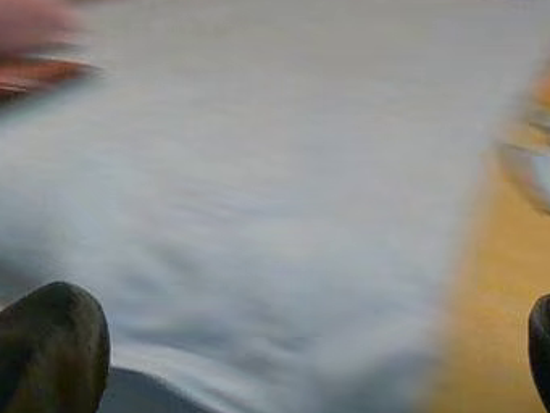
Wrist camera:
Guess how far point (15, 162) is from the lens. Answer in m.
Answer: Roughly 0.567 meters from the viewpoint.
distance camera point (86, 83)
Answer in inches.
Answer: The depth is 30.4 inches.
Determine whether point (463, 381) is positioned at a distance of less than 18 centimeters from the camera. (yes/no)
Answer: No.
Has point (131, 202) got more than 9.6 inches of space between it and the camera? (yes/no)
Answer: Yes.
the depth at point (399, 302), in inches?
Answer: The camera is 15.7 inches from point (399, 302).
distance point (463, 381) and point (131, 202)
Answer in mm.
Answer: 280 millimeters
